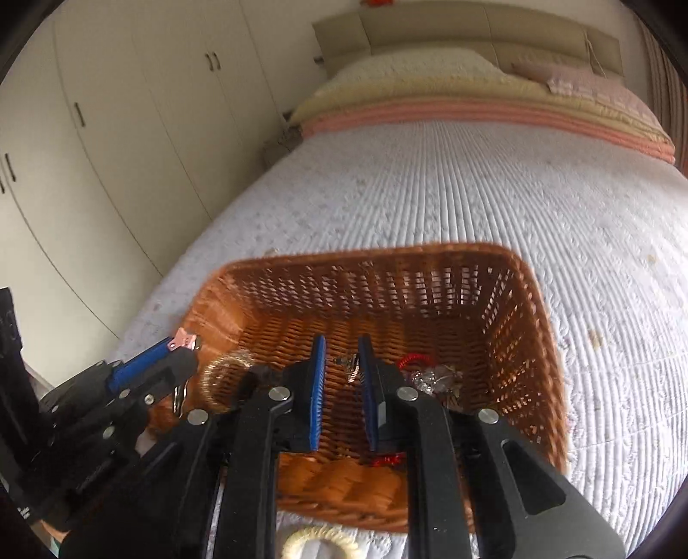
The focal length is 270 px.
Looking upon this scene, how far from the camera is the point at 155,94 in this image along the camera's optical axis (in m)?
0.749

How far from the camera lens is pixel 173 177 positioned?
0.979 m

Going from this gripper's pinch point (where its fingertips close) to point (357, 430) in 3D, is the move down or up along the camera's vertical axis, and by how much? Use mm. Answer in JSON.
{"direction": "down", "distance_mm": 67}

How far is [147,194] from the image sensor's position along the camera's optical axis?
864mm

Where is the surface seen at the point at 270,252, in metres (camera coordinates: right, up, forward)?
(-0.102, 0.038, 0.365)

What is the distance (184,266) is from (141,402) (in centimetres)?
39.4

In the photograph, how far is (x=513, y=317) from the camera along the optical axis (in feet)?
0.496

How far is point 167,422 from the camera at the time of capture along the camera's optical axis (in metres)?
0.142

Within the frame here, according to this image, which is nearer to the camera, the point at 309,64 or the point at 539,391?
the point at 539,391

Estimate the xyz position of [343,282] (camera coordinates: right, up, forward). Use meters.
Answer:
(0.001, -0.002, 0.222)

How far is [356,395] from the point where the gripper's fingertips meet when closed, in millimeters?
71

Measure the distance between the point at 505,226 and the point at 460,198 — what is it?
0.093 meters

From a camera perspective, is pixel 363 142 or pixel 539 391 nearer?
pixel 539 391

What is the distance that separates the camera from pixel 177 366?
0.119 metres

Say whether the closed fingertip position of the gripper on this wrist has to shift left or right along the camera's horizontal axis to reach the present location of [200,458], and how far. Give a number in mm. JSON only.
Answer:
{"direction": "left", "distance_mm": 39}

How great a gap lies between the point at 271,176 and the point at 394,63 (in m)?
0.644

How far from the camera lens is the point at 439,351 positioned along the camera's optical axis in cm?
19.0

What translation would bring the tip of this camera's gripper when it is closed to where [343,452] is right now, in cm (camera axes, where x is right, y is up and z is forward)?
(0.0, -7.9, 2.2)

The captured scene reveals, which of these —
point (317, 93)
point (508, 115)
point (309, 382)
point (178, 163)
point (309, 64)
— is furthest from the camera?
point (309, 64)

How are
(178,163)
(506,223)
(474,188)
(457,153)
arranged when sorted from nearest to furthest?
(506,223) → (474,188) → (457,153) → (178,163)

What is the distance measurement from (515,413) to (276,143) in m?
1.672

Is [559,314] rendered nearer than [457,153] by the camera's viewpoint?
Yes

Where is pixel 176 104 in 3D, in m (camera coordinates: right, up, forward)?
(-0.803, 0.843, 0.877)

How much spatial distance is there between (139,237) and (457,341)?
117.2 cm

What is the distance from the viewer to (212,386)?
0.606ft

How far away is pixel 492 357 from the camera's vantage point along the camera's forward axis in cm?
16.7

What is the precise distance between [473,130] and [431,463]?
2.650ft
